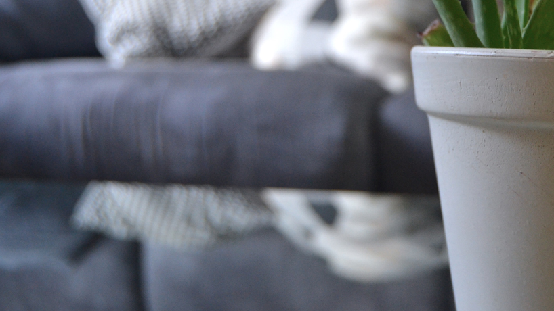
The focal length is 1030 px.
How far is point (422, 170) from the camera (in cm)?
158.8
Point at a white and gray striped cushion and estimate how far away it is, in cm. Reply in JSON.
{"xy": [171, 5], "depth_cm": 223.9}
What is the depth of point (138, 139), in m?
1.687
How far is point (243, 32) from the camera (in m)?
2.249
